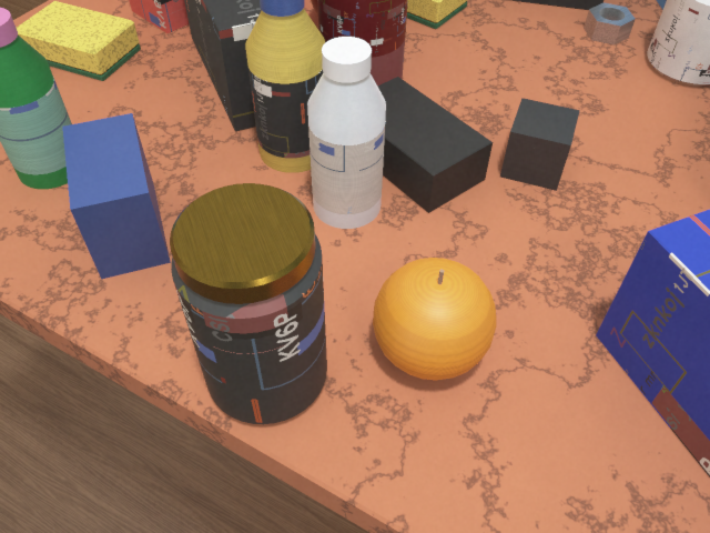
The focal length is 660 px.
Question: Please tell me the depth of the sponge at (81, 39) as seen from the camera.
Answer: 59.2 cm

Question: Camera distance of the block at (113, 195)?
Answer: 41.0 cm

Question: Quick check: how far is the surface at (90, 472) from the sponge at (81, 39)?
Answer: 91.6 cm

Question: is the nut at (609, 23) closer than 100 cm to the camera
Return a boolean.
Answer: true

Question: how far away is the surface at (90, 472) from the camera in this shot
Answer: 124.6 cm

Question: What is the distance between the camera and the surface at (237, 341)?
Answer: 31.3 cm

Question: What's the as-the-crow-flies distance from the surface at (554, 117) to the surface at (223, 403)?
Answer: 32.0 cm

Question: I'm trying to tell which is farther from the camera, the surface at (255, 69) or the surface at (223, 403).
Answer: the surface at (255, 69)

